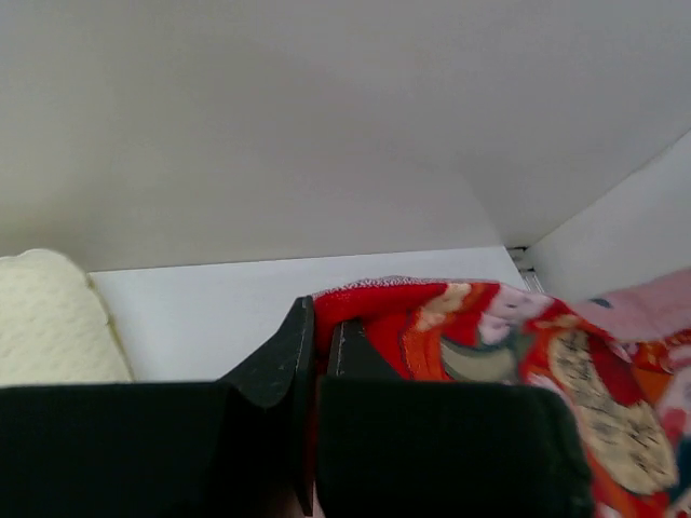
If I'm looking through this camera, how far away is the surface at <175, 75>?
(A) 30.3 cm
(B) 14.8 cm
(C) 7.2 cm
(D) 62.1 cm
(A)

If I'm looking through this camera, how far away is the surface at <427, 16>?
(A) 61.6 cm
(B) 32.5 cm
(B)

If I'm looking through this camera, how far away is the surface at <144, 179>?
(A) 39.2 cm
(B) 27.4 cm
(A)

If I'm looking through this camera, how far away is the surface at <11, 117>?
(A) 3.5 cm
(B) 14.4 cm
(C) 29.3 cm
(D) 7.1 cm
(C)

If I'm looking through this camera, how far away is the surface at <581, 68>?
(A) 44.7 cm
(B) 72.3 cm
(A)

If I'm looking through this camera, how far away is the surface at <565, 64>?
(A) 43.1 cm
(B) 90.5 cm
(A)

